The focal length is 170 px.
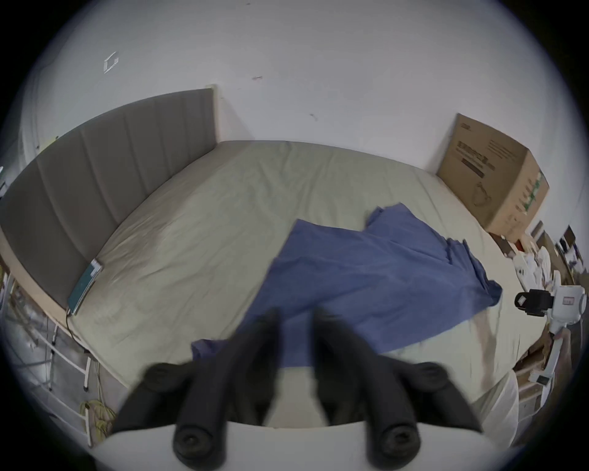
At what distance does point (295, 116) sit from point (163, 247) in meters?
0.93

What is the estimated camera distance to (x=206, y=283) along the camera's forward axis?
0.28 metres

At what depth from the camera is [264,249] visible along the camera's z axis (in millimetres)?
349

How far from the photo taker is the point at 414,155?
88.5 cm

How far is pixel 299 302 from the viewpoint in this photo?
272 mm

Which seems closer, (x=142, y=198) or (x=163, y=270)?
(x=163, y=270)

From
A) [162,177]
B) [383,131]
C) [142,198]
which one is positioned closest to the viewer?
[142,198]

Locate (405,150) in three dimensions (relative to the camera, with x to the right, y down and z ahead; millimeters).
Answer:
(703, -548, 878)

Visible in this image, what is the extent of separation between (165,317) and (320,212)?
0.41 metres

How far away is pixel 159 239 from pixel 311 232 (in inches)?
14.57

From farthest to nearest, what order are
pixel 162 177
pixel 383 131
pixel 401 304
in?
pixel 383 131
pixel 162 177
pixel 401 304

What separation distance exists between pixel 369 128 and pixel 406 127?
0.24m

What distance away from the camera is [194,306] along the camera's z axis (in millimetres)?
247

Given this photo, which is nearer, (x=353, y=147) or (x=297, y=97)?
(x=297, y=97)

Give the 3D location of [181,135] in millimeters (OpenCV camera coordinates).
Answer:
(-497, -445, 576)

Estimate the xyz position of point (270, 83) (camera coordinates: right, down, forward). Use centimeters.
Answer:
(-13.1, -83.7, 70.9)

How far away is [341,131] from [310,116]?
7.76 inches

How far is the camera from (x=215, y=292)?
27.0cm

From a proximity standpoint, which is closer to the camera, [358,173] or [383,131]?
[358,173]

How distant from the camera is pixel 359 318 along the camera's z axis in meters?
0.25

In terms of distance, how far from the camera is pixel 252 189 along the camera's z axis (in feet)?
1.67

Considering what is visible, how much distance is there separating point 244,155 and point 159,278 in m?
0.65

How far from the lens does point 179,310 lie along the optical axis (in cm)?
23.6
